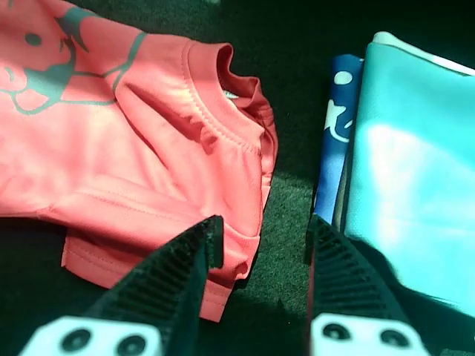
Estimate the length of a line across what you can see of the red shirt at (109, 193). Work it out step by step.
Actual size: about 17.0 cm
Edge pixels: (87, 280), (152, 34)
Size in the image = sqrt((152 - 87)^2 + (280 - 34)^2) = 254 px
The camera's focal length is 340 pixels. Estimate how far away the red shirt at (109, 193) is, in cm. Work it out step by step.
Depth = focal length * actual size / size in the image = 340 * 17.0 / 254 = 22.8 cm
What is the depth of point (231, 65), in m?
0.250
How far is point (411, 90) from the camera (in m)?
0.193
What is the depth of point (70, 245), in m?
0.223
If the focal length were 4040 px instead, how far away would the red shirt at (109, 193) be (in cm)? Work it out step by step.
Depth = focal length * actual size / size in the image = 4040 * 17.0 / 254 = 270.4 cm
